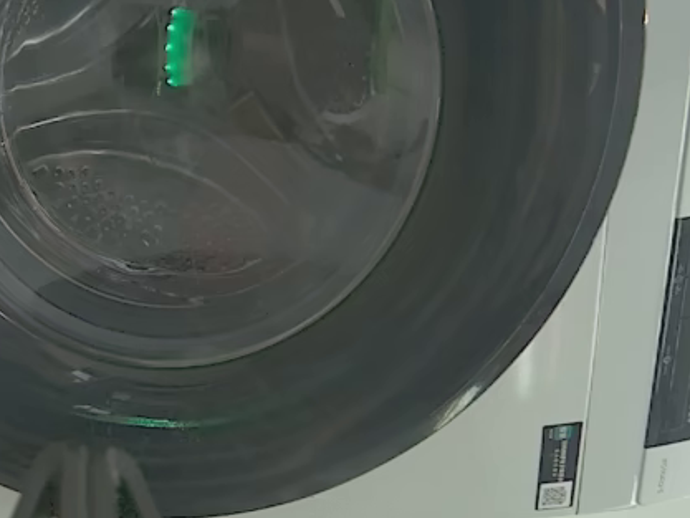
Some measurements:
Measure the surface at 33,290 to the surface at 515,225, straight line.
About 267 mm
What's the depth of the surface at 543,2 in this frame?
About 434 mm
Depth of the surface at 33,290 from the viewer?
About 469 mm
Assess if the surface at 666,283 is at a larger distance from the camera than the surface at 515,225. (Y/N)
Y
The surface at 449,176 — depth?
About 460 mm
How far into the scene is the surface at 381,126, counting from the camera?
About 465 mm
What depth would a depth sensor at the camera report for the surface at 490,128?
About 454 mm
